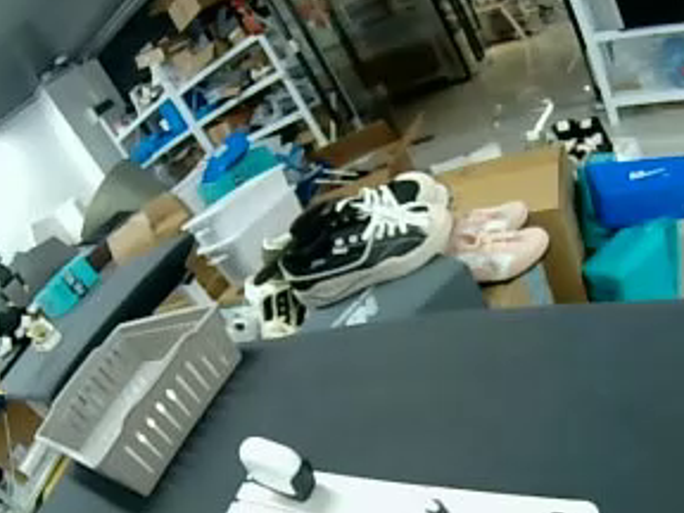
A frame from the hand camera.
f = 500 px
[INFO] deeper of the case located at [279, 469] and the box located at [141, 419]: box
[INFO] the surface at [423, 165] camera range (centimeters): 324
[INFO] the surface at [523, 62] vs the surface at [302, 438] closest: surface at [302, 438]
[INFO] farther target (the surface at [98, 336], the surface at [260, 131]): surface at [260, 131]
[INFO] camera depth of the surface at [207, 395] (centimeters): 58
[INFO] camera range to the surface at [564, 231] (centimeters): 107
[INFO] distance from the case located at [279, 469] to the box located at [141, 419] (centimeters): 25
